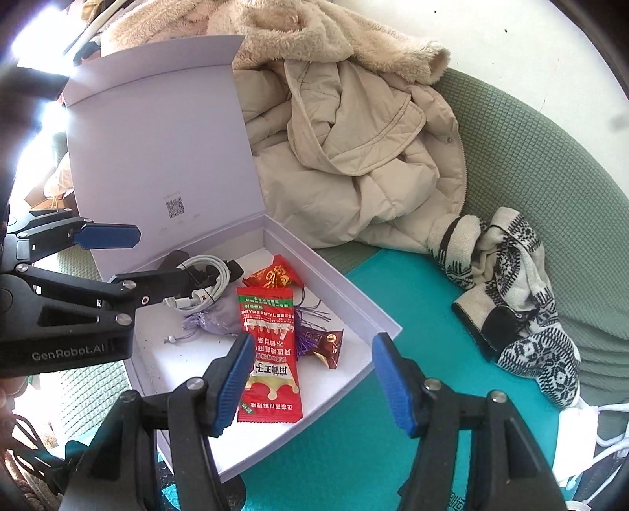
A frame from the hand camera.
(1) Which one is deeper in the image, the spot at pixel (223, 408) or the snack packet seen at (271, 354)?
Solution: The snack packet seen at (271, 354).
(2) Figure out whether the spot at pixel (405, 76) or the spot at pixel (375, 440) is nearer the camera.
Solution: The spot at pixel (375, 440).
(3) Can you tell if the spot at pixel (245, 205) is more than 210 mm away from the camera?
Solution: Yes.
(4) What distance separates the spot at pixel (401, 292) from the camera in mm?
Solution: 321 mm.
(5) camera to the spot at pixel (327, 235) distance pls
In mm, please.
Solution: 341 mm.
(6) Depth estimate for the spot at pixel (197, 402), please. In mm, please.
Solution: 67 mm.
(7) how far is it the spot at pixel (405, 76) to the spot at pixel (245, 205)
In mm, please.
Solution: 327 mm.
